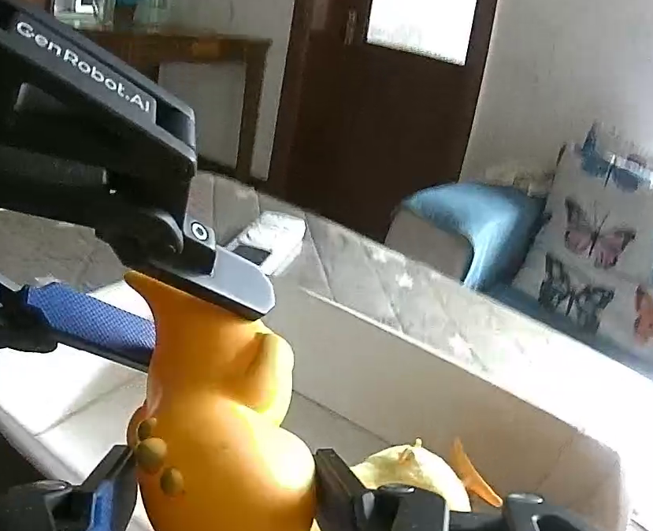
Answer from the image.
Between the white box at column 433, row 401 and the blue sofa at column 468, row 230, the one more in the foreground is the white box.
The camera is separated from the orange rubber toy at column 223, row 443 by 0.11 m.
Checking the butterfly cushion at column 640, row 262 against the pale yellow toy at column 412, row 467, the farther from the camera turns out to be the butterfly cushion.
